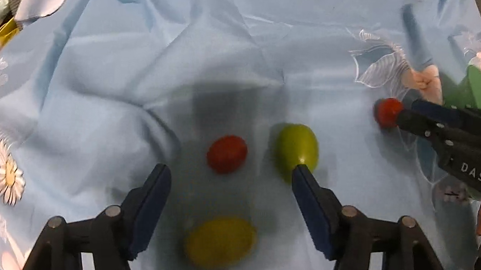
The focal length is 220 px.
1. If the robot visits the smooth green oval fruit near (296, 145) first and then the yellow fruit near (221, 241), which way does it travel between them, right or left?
left
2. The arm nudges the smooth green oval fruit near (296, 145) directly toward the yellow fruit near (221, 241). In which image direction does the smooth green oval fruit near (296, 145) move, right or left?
left
